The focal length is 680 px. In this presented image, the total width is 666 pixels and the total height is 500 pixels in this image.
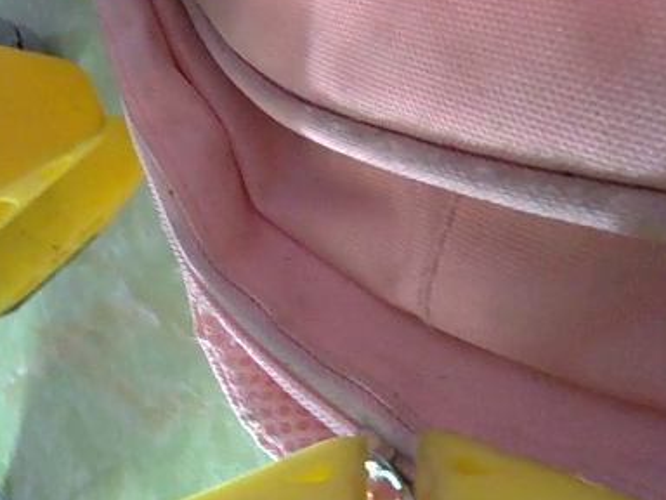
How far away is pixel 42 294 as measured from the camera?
355 millimetres

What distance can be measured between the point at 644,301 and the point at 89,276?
267 millimetres

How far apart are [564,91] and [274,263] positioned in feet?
0.217

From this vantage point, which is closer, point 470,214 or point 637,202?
point 637,202

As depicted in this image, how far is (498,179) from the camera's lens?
0.094 metres

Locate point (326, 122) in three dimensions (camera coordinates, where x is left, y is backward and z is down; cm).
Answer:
(0.1, -11.2, -2.1)

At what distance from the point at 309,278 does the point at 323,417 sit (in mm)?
25

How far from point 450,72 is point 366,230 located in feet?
0.123

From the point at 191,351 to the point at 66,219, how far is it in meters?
0.088

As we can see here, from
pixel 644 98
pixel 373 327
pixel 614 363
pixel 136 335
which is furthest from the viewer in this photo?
pixel 136 335

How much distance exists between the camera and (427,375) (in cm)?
11.2

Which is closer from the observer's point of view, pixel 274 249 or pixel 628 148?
pixel 628 148

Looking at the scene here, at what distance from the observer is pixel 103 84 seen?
0.279m

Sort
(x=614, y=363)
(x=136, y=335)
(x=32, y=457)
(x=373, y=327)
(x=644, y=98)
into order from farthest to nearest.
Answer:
(x=32, y=457)
(x=136, y=335)
(x=373, y=327)
(x=614, y=363)
(x=644, y=98)

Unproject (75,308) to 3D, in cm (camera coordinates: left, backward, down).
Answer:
(12.1, -32.9, 2.7)

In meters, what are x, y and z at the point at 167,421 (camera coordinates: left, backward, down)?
(0.066, -0.280, 0.068)

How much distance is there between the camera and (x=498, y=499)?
0.237 feet

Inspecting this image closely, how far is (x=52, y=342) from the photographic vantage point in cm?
35.4

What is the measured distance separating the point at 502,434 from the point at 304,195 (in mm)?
58

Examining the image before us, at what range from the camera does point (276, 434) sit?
135mm

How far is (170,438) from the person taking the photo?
0.279 meters

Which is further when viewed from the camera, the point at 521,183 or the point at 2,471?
the point at 2,471

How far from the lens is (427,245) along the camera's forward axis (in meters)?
0.114
